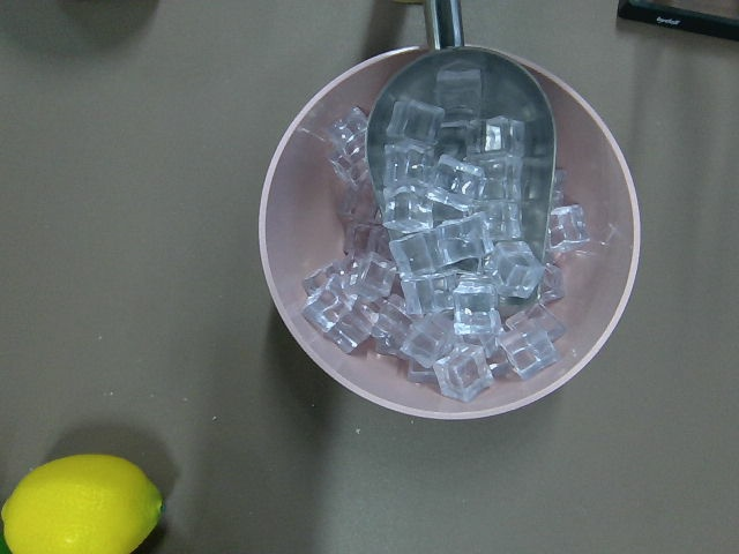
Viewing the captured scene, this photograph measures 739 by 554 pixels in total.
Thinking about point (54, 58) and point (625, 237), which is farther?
point (54, 58)

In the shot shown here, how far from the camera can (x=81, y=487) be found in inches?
12.02

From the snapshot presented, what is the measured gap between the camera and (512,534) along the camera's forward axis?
35.8 centimetres

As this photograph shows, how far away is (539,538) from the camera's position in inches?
14.10

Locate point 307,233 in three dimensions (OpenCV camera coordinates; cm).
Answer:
(-3.9, -2.6, 33.3)

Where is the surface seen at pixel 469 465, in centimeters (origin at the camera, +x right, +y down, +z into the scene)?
(6.7, 12.9, 36.3)

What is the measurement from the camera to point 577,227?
1.057ft

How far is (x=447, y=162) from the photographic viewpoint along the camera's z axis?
0.29m

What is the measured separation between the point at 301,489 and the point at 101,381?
0.518 feet

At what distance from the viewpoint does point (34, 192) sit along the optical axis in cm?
38.2

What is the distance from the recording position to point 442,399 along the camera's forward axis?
29.2cm

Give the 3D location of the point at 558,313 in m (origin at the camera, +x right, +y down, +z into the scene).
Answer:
(0.114, 0.023, 0.325)

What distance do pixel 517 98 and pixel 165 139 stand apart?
0.25 meters

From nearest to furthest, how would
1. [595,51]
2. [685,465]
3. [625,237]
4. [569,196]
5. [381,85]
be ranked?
[625,237]
[381,85]
[569,196]
[685,465]
[595,51]

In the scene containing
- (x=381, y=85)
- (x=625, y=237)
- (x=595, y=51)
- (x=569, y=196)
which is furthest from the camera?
(x=595, y=51)

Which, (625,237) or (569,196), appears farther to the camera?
(569,196)

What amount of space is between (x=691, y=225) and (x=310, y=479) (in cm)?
31.9

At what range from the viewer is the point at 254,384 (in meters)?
0.37

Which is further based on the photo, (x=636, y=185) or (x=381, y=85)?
(x=636, y=185)

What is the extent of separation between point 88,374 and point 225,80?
23.0 cm

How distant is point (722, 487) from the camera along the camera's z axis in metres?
0.36

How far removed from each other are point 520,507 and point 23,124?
0.44m

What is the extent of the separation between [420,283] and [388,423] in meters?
0.12
